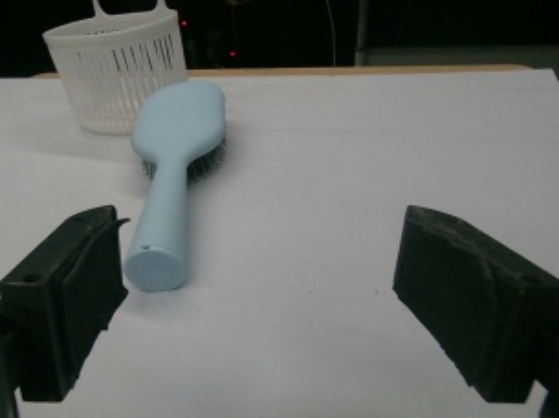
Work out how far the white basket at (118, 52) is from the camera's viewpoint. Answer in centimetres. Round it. 34 centimetres.
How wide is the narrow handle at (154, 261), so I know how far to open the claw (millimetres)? 26 millimetres.
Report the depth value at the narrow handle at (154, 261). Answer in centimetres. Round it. 19 centimetres.
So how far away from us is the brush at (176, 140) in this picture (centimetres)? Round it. 28 centimetres.
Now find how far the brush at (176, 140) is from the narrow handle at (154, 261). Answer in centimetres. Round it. 12 centimetres.
